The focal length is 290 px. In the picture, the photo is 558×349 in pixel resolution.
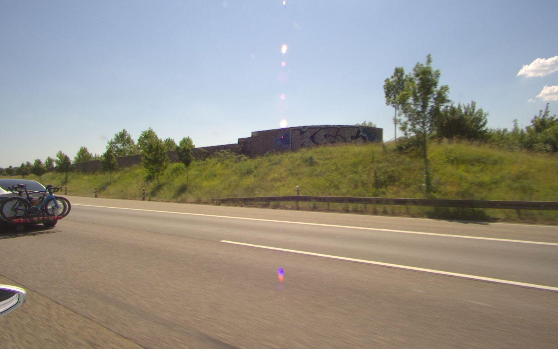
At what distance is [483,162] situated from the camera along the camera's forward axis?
54.6 ft

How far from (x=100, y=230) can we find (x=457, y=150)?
19654 millimetres

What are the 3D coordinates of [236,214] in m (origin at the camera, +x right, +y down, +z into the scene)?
(-2.07, 1.61, 13.83)

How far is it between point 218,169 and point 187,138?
180 ft

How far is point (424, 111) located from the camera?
14.7 metres

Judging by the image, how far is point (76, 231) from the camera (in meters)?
8.77

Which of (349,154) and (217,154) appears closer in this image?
(349,154)

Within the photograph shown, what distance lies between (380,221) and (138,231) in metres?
8.72

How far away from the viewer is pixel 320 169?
21598 millimetres

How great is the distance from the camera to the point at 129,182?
38312 millimetres

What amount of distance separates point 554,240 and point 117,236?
11.9 meters

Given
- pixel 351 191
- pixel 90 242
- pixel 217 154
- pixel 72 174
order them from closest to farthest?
pixel 90 242 < pixel 351 191 < pixel 217 154 < pixel 72 174

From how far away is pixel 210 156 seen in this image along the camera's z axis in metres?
34.7

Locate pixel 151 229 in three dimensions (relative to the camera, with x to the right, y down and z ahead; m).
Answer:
(-4.16, 1.56, 9.31)

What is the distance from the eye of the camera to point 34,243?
7.13m

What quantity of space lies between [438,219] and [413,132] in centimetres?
588

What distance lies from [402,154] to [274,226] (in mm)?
13220

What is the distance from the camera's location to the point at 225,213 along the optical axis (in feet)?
47.4

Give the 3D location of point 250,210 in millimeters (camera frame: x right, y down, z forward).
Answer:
(-1581, 1634, 15690)

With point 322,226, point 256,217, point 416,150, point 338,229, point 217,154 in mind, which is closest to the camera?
point 338,229

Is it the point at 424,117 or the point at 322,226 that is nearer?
the point at 322,226

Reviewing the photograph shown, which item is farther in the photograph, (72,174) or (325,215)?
(72,174)

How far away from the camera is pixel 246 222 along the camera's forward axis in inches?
432
